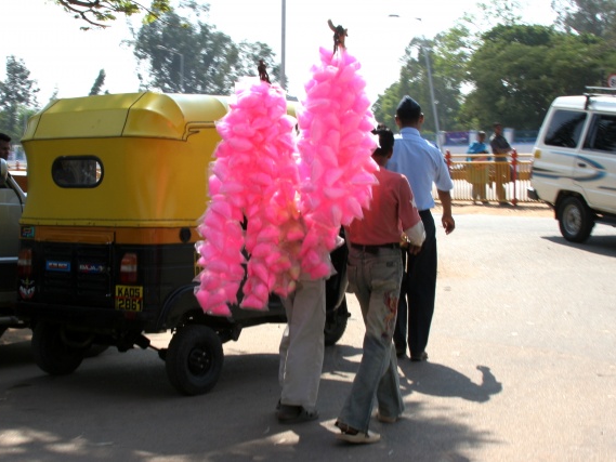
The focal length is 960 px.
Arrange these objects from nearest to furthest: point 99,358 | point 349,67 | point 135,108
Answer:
point 349,67 < point 135,108 < point 99,358

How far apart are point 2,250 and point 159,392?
2279 millimetres

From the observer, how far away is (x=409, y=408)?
670cm

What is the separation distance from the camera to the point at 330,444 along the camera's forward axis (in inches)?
230

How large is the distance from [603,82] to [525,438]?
60.9 meters

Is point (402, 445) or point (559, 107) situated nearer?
point (402, 445)

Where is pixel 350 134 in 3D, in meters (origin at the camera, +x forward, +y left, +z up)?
(5.60, -0.25, 0.56)

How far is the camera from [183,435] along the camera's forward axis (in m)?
6.08

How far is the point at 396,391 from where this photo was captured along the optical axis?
623 centimetres

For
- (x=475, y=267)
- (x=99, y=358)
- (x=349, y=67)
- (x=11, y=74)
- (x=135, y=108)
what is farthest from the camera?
(x=11, y=74)

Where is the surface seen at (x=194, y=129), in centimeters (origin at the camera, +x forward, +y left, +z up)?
(717, 85, 76)

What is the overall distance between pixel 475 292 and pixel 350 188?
6.41 metres

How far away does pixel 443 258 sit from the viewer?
1425 cm

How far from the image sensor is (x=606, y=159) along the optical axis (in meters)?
14.9

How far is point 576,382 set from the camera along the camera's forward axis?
7.36m

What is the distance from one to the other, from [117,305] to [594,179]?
10.0m

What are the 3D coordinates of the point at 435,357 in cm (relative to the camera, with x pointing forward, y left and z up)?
(838, -111, -110)

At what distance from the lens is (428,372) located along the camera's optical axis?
7.80 m

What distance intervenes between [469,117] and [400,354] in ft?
238

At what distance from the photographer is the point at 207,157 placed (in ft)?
24.0

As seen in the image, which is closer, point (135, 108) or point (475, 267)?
point (135, 108)

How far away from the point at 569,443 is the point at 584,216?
32.6 ft

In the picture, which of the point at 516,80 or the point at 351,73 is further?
the point at 516,80
